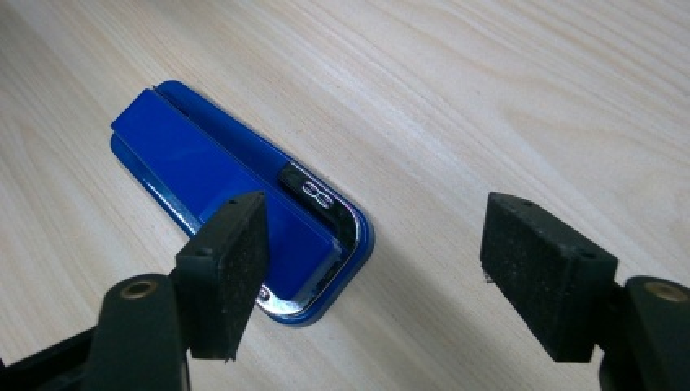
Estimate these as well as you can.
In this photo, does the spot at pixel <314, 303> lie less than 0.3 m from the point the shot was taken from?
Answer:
Yes
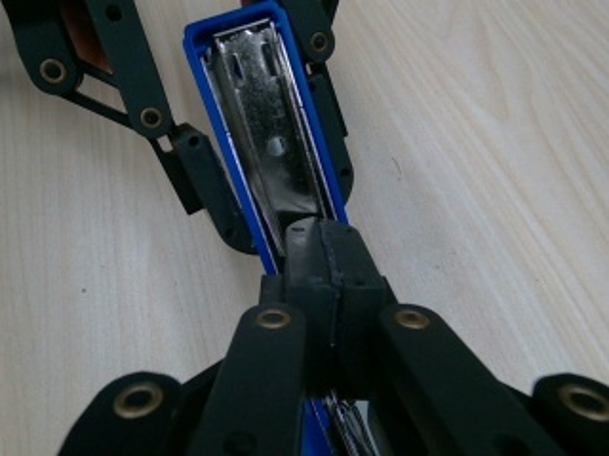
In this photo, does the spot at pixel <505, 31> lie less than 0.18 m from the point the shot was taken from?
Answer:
No
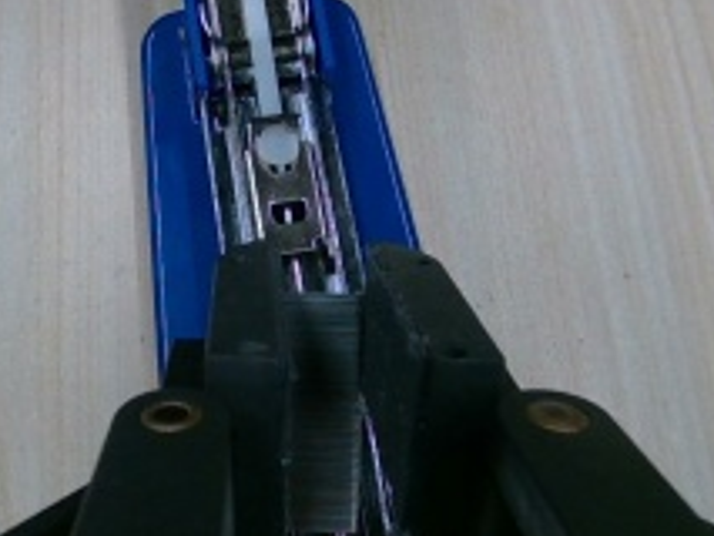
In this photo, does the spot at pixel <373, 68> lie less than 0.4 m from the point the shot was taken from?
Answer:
Yes
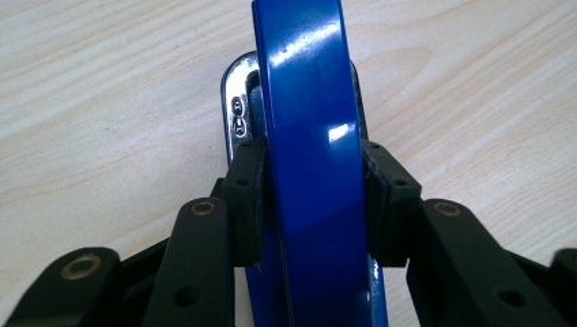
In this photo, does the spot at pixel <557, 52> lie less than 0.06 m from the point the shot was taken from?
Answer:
No
